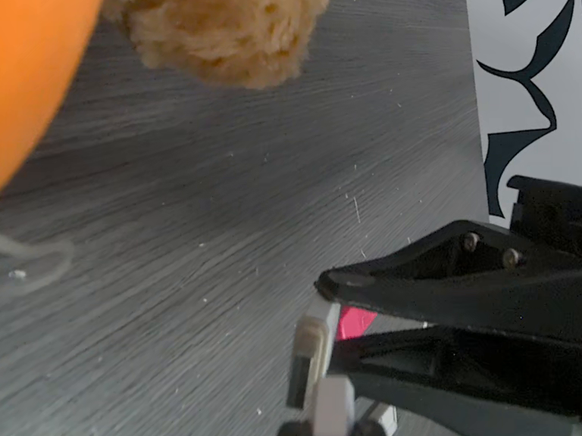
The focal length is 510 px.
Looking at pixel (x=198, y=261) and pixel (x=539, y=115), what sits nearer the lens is pixel (x=198, y=261).
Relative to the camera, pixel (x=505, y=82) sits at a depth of 66 cm.
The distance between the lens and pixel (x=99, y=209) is 16 cm.
